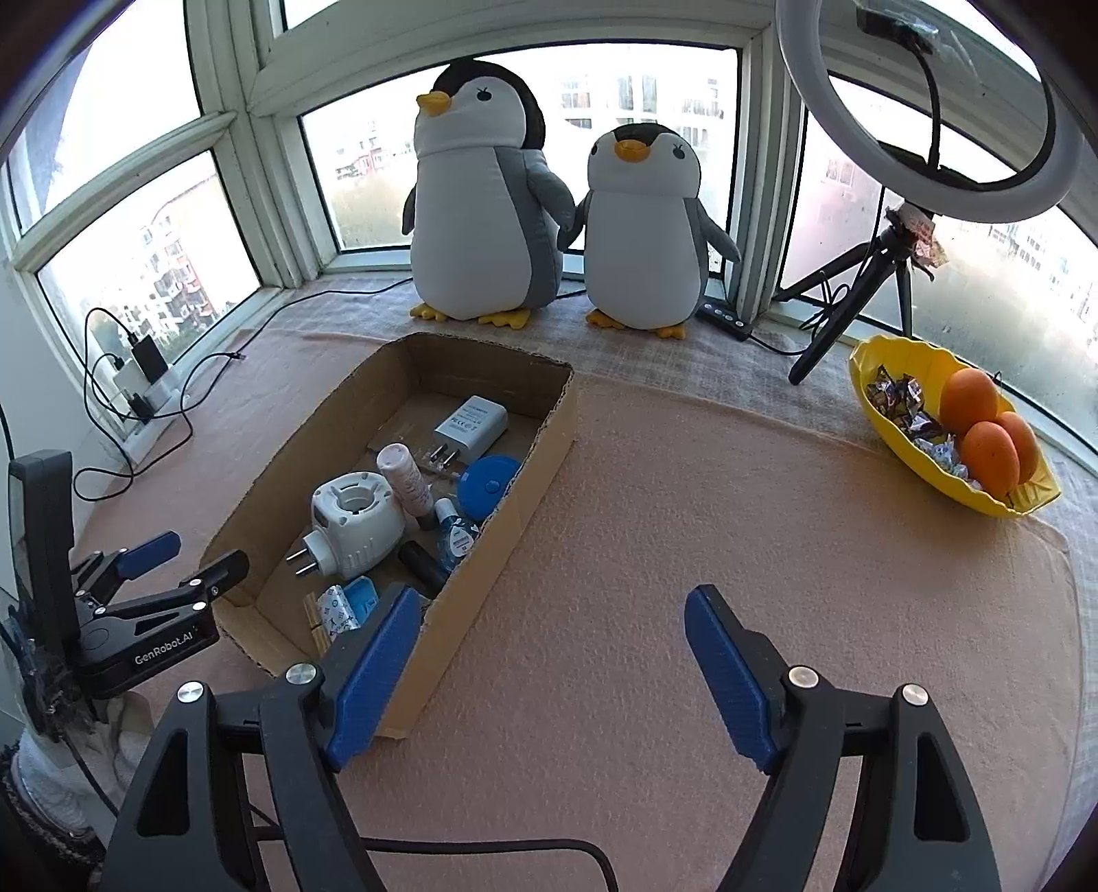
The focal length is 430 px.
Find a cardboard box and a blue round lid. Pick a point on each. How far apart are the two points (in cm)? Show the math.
Cardboard box: at (421, 376), depth: about 36.4 cm
Blue round lid: at (486, 478), depth: about 28.0 cm
Gap across the image: about 11.8 cm
Depth gap = 36.4 - 28.0 = 8.4 cm
Straight-line distance = sqrt(gap across the image^2 + depth gap^2) = sqrt(11.8^2 + 8.4^2) = 14.5 cm
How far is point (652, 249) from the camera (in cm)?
33.5
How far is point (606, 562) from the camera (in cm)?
26.1
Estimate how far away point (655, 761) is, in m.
0.18
